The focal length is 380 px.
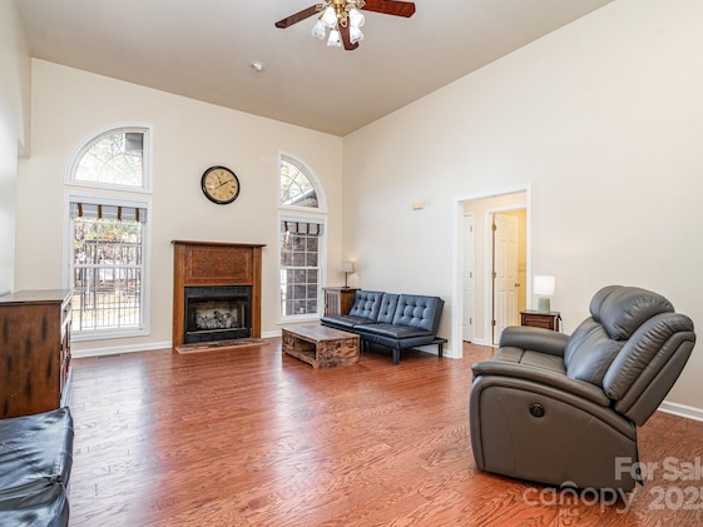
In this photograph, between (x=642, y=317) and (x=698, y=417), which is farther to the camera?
(x=698, y=417)

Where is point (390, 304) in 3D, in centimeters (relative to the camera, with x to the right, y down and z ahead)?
(57, 61, 568)

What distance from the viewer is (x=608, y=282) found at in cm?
362

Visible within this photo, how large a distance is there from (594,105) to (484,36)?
1.36 metres

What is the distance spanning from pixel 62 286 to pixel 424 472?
4.91 m

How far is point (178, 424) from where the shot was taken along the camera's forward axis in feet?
9.32

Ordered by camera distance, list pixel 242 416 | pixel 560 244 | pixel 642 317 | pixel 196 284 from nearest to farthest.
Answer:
1. pixel 642 317
2. pixel 242 416
3. pixel 560 244
4. pixel 196 284

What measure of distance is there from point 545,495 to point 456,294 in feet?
10.5

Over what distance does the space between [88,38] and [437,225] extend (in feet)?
15.4

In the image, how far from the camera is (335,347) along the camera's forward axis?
15.1 ft

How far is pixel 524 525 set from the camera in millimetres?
1806

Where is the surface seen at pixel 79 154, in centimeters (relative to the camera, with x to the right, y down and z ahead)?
(-355, -142, 493)

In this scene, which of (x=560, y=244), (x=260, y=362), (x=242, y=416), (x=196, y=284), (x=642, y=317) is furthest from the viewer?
(x=196, y=284)

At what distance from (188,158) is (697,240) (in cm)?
597

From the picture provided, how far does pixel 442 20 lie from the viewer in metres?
3.86

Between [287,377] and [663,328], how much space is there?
10.7ft

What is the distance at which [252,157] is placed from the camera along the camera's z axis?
6283 mm

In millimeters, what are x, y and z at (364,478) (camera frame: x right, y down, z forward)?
(70, 1219, 2168)

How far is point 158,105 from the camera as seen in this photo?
5.44 m

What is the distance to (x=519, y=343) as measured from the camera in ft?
11.0

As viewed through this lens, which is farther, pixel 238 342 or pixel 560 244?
pixel 238 342

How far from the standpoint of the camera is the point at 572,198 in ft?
12.8

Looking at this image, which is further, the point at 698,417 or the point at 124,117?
the point at 124,117
